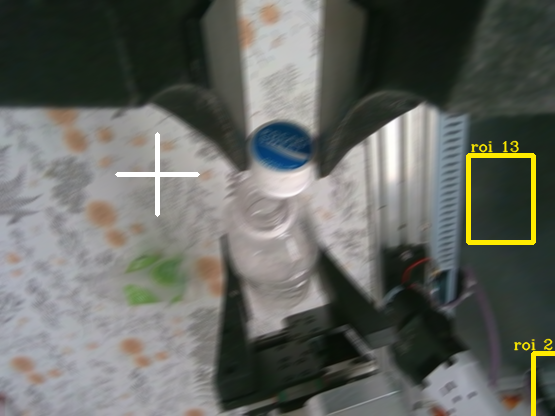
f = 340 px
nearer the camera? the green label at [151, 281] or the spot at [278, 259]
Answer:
The spot at [278, 259], it seems.
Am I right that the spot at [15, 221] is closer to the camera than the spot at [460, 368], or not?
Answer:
No
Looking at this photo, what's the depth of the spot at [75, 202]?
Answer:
Its depth is about 47.3 centimeters.
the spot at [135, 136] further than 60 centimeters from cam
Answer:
No
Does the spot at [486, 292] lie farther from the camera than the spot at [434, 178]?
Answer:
Yes
